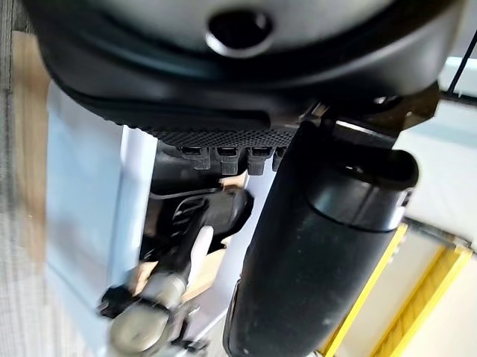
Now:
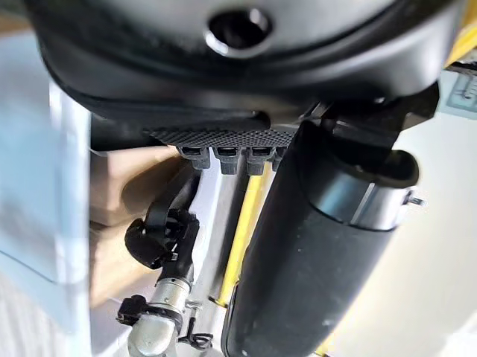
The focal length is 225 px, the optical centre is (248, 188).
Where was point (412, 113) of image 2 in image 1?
on the gripper
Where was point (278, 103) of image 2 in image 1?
on the gripper
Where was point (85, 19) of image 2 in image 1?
on the gripper
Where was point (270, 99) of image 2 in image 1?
on the gripper
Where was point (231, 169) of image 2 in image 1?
on the gripper
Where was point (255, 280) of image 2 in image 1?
on the gripper
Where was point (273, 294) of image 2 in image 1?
on the gripper
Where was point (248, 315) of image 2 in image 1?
on the gripper
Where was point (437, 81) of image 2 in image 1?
on the gripper
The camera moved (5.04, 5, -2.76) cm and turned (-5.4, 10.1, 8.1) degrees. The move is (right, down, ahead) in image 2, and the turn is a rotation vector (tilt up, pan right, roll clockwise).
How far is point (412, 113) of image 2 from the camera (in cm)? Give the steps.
Same point in image 1: it moves with the camera, so can't triangulate
Depth ~ 5.2 cm
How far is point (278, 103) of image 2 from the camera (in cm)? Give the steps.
Same point in image 1: it moves with the camera, so can't triangulate
Depth ~ 5.3 cm
